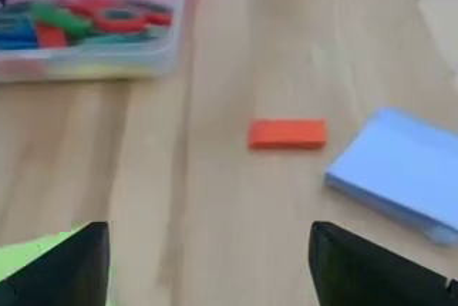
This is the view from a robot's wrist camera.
1. Lateral shift needed to align the end effector with the small orange block located at (286,134)? [centimeters] Roughly is fine. Tell me briefly.
7 centimeters to the right or so.
2. Compute the depth of the small orange block located at (286,134) in camera coordinates. [centimeters] Roughly is fine. Answer in a sentence.
The small orange block located at (286,134) sits about 30 centimeters away.
